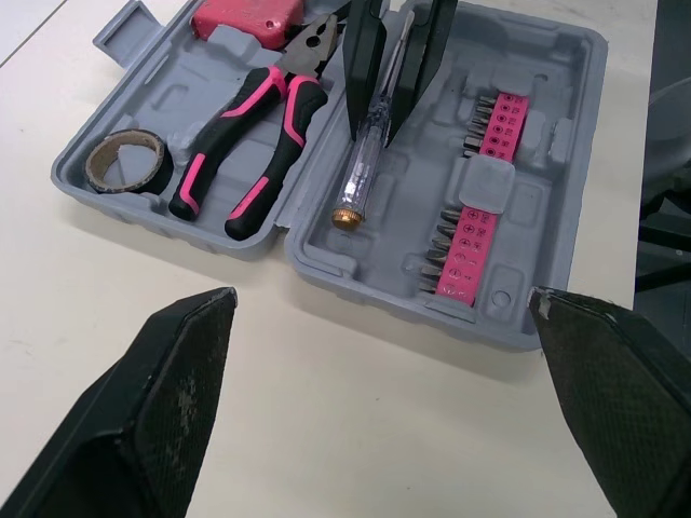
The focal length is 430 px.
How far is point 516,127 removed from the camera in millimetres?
214

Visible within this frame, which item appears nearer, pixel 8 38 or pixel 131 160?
pixel 131 160

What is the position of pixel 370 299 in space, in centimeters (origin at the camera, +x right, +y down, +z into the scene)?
(0.8, 1.6, 17.9)

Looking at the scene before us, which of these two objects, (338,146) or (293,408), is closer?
(293,408)

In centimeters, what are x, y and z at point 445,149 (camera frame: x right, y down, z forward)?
(4.9, -5.7, 22.1)

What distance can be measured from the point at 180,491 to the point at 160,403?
0.018 m

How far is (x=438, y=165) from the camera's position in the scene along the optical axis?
0.216m

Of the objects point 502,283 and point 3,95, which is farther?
point 3,95

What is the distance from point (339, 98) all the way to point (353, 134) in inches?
1.26

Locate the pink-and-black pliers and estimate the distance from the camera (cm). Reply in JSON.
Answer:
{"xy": [287, 148], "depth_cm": 21.4}

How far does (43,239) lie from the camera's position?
217 mm

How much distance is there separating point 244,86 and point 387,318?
14.8 cm

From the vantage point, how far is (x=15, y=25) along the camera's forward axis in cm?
29.2

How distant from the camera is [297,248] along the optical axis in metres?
0.184

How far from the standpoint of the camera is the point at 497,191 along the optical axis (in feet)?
0.642

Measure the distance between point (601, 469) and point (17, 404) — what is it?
8.63 inches

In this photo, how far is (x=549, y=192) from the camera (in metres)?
0.211

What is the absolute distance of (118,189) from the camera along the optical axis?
0.211 metres
